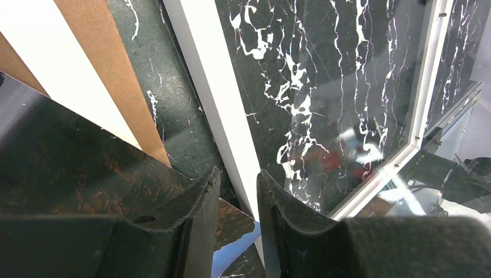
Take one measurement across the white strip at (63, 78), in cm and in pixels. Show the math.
True size: about 2.6 cm
Opposite edges: (46, 91), (88, 60)
Size in pixels = sqrt((88 - 46)^2 + (91 - 60)^2) = 52 px
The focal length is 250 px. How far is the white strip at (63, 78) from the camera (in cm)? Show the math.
Depth = focal length * true size / size in pixels = 250 * 2.6 / 52 = 12.5 cm
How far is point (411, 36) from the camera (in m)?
0.33
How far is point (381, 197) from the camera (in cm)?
48.1
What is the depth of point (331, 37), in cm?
23.8
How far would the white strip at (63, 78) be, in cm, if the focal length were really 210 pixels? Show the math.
Depth = focal length * true size / size in pixels = 210 * 2.6 / 52 = 10.5 cm
